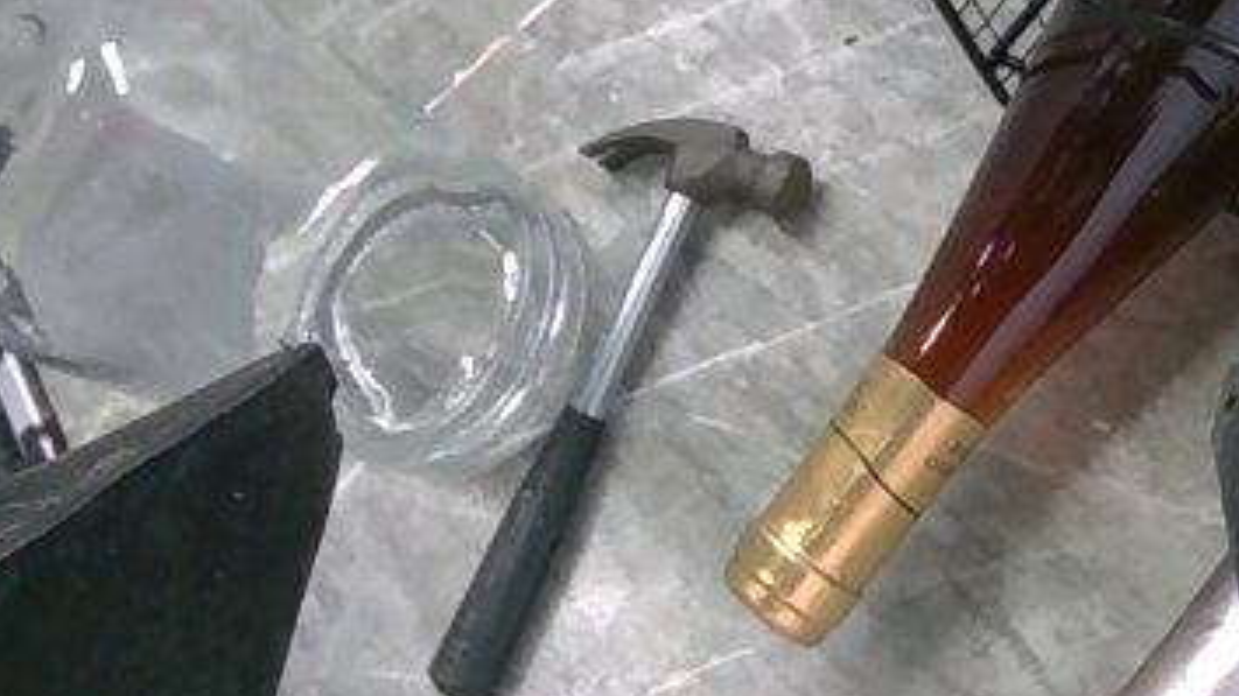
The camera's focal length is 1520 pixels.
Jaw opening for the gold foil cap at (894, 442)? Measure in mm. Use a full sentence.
The gold foil cap at (894, 442) has a width of 27 millimetres.
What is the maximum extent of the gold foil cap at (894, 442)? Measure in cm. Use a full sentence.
Taking its longest dimension, the gold foil cap at (894, 442) measures about 6.1 centimetres.
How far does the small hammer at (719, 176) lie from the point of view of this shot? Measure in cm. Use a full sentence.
Relative to the camera, the small hammer at (719, 176) sits at a depth of 41.2 centimetres.
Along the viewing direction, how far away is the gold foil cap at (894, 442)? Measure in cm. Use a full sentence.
Relative to the camera, the gold foil cap at (894, 442) sits at a depth of 33.0 centimetres.
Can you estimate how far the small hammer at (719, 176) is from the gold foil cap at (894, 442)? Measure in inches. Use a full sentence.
The actual distance between the gold foil cap at (894, 442) and the small hammer at (719, 176) is close to 4.3 inches.
